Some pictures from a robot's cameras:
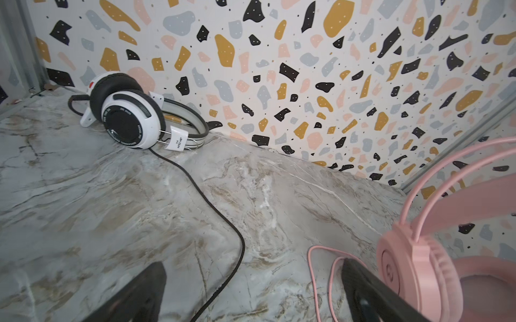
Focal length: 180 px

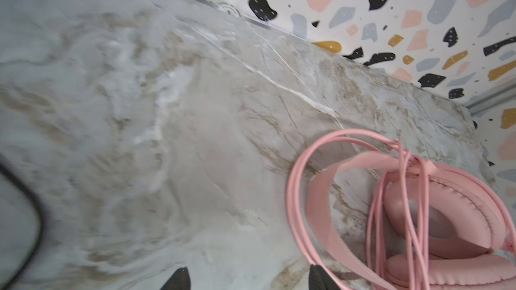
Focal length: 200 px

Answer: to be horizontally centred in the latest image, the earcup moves left.
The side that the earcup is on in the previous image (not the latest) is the left.
